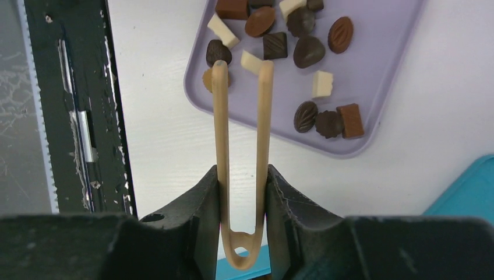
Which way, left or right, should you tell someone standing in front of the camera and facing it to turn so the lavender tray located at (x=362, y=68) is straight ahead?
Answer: Left
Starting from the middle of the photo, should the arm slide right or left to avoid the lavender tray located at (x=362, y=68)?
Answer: Left
